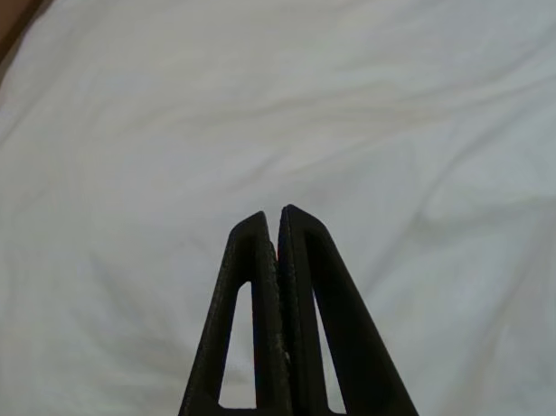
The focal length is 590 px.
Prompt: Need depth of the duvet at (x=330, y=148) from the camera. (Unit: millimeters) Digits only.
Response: 323

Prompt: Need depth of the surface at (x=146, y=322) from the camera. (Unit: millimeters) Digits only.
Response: 312

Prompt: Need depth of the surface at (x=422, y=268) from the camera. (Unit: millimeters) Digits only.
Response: 306

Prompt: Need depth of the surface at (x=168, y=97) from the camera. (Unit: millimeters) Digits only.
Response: 401

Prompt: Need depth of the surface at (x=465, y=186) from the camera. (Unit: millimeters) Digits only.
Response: 312

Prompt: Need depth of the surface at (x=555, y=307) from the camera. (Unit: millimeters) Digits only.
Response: 267

